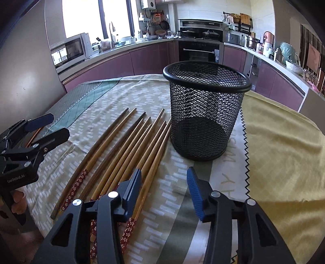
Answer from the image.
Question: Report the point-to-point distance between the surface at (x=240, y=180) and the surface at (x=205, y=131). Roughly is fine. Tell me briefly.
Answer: Best guess: 3 inches.

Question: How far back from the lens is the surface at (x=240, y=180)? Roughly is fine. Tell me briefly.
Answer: Approximately 5 inches.

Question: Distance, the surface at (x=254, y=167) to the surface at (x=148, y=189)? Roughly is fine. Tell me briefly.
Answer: About 5 inches, straight-line.

